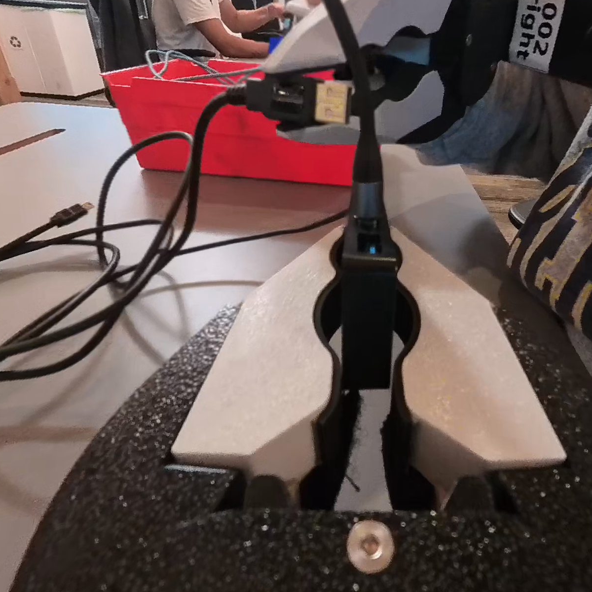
The point at 150,74 is farther from the camera than the point at 0,545 by thirty-three centimetres.
The segment joining the point at 246,263 and the point at 0,545 has a length of twenty-one centimetres.
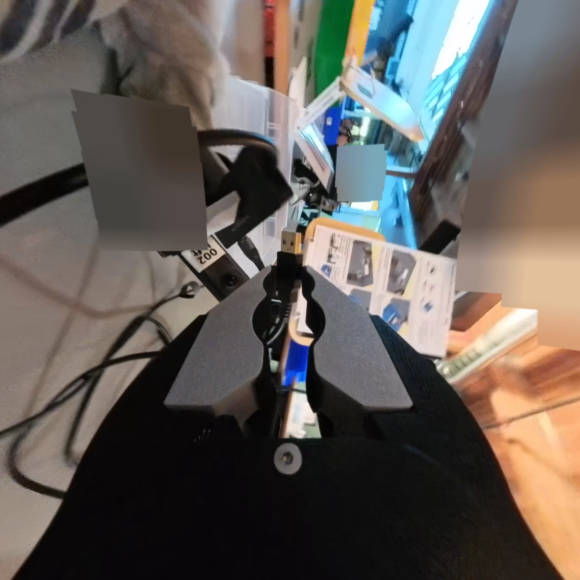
The segment joining the point at 393,507 and the point at 138,395 has a length of seven centimetres.
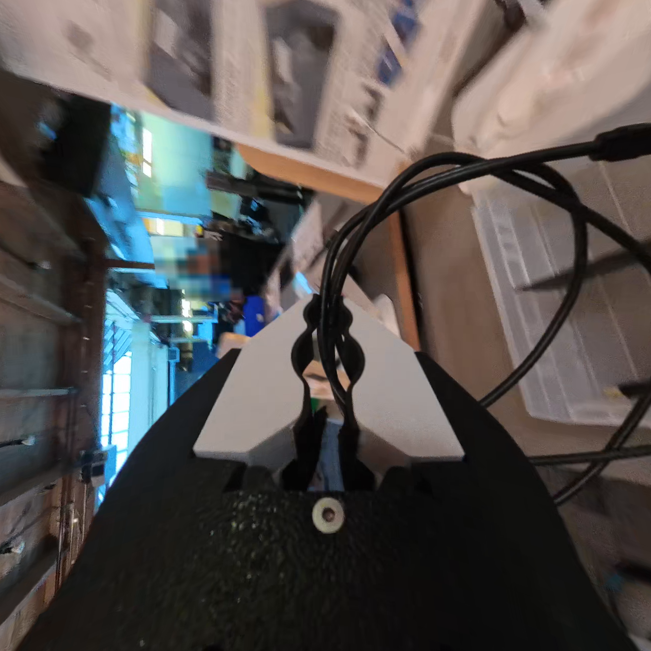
The segment joining the point at 483,479 and the point at 28,391 has a length of five hundred twenty-eight centimetres.
